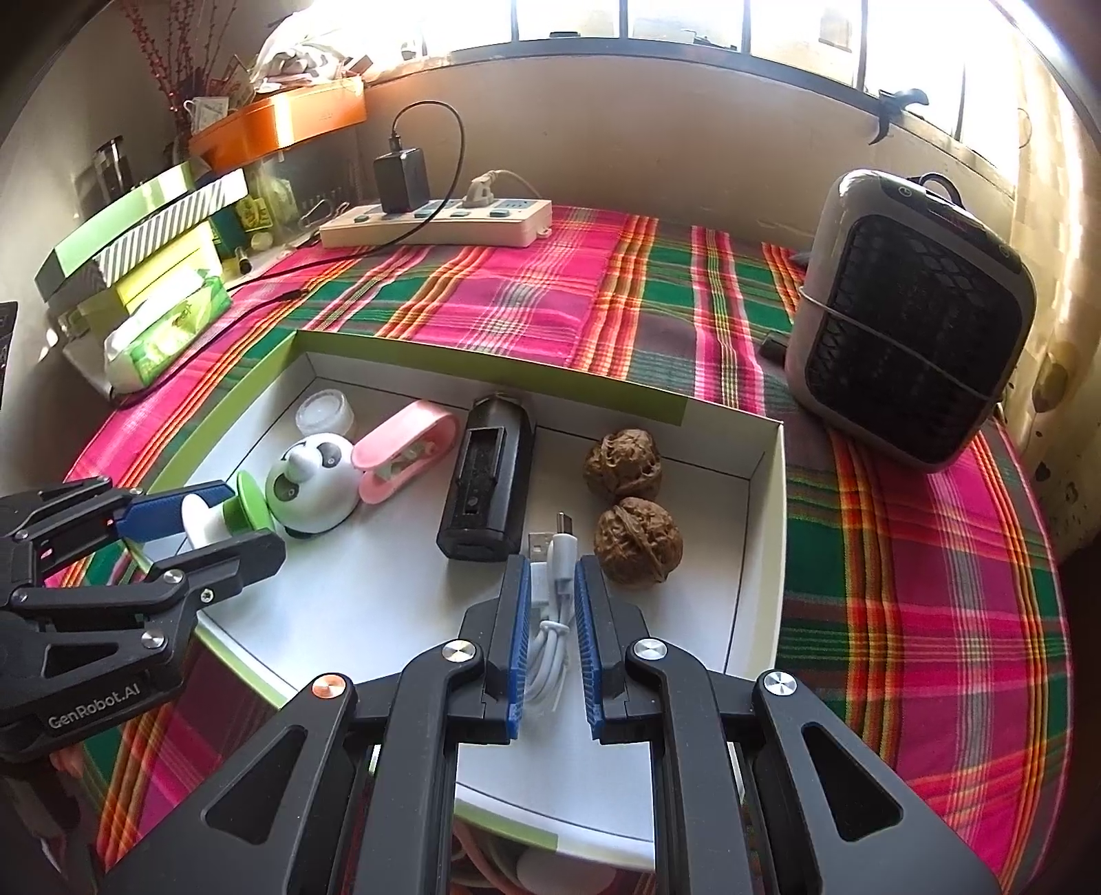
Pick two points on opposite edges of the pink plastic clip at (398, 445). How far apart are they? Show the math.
Real span ~ 2.5 cm
Edges: (382, 423), (419, 472)
Span in pixels = sqrt((419 - 382)**2 + (472 - 423)**2) = 61 px
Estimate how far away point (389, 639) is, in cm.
12.8
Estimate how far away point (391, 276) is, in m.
0.310
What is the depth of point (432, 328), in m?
0.247
